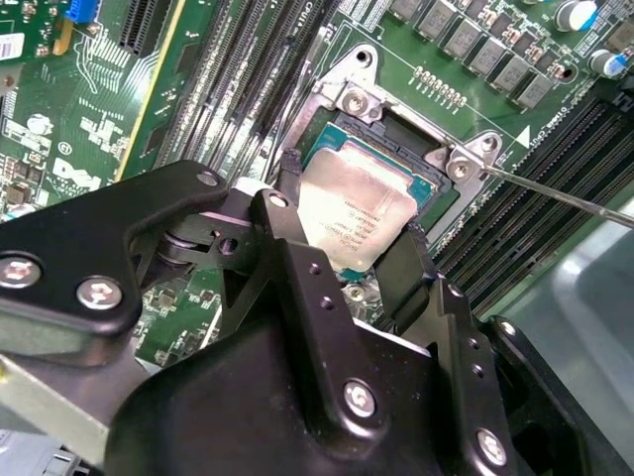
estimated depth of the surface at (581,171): 0.15 m
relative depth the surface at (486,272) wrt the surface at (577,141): 0.03 m
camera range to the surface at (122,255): 0.07 m
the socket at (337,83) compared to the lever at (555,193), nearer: The lever
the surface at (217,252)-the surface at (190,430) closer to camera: The surface at (190,430)
